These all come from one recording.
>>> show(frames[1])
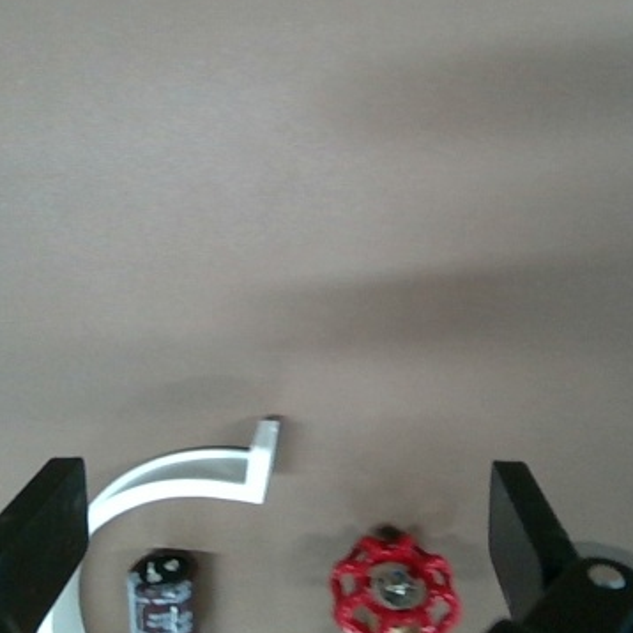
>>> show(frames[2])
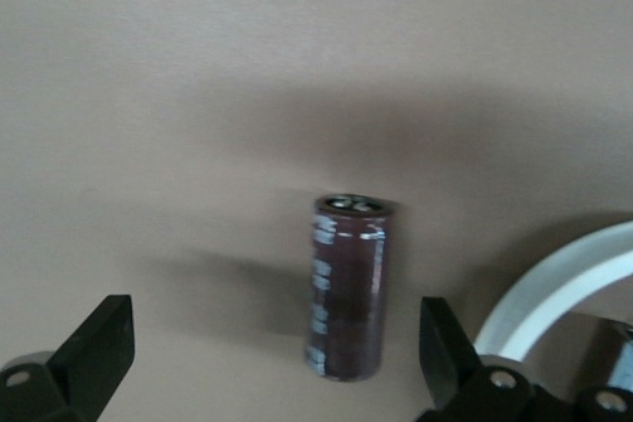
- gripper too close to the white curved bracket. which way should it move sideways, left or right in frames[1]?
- right
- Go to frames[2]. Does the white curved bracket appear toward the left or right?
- right
